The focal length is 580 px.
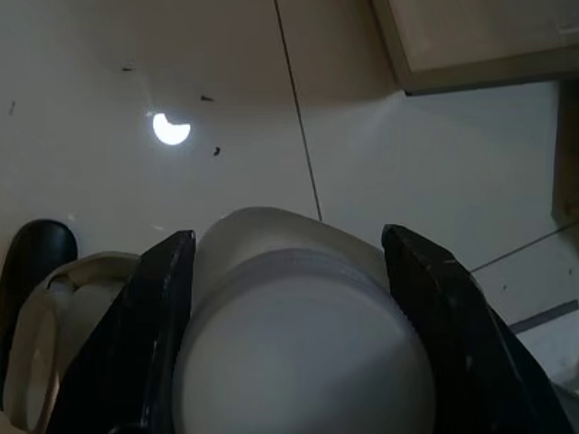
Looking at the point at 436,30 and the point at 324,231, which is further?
the point at 436,30

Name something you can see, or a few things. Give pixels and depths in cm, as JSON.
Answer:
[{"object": "white cap", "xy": [300, 382], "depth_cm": 7.5}]

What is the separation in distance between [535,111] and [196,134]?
1.822 feet

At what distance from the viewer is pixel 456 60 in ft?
2.20

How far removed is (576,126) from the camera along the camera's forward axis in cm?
97.0

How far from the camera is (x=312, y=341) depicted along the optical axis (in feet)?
0.25

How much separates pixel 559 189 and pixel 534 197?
2.87 inches

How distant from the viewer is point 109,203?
0.63 meters

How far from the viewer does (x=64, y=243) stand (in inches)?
23.04

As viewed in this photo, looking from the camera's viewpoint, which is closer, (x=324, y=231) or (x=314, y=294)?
(x=314, y=294)

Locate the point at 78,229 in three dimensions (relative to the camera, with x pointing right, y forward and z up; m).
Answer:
(-0.230, 0.614, -0.013)

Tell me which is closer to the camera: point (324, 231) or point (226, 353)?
point (226, 353)

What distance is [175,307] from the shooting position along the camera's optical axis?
0.277 feet

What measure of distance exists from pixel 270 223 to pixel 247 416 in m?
0.05

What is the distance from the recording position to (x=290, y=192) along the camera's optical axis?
29.51 inches

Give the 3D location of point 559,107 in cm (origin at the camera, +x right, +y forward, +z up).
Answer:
(43.3, 94.6, 17.8)

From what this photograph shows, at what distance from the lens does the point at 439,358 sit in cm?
8.2

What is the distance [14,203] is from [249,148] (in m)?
0.28
